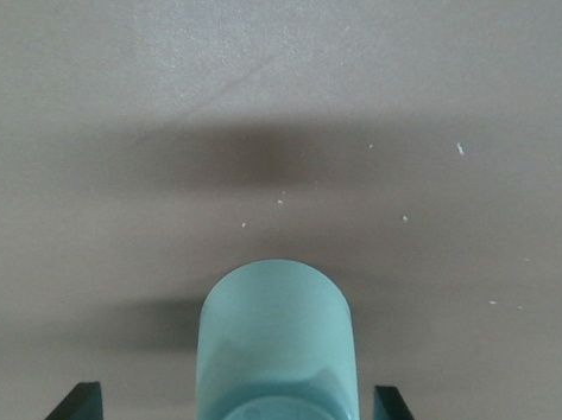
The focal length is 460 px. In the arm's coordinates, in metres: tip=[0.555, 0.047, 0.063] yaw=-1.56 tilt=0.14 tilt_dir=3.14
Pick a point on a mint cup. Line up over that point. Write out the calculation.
Mint cup: pixel (276, 383)
Spot straight below the gripper: (242, 396)
Gap right in the image ≈ 0.011 m
Gap up in the image ≈ 0.014 m
Image right, in the arm's axes = (cos(yaw), sin(yaw)) = (cos(-1.56), sin(-1.56)) = (0.011, -1.000)
Image up, in the arm's axes = (-sin(yaw), cos(yaw)) = (1.000, 0.011)
Move = gap right · image right + gap up · image up = 0.011 · (0.011, -1.000) + 0.014 · (1.000, 0.011) = (0.014, -0.011) m
Target = tip + move = (0.555, 0.047) + (0.014, -0.011) = (0.569, 0.036) m
Distance to move = √(0.014² + (-0.011)²) = 0.018 m
Lined up before the move (within 0.02 m)? 0.018 < 0.02, so yes
